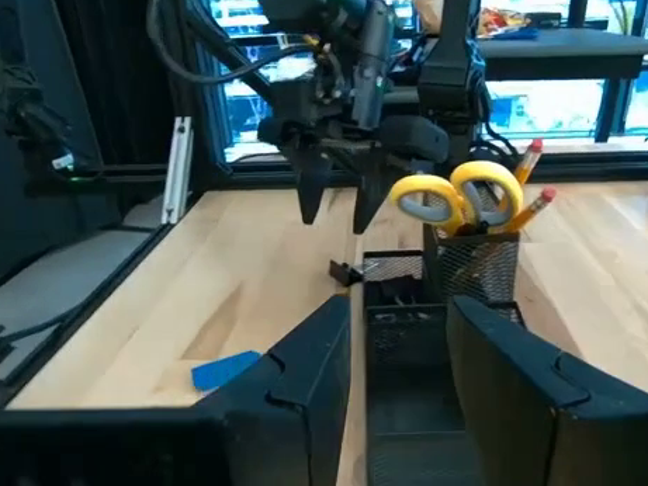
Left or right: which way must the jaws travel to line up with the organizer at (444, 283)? right
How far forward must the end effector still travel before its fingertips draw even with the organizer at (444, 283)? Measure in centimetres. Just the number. 17.8
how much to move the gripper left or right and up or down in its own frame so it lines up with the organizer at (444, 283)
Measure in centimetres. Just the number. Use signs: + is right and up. 4.6, -8.1
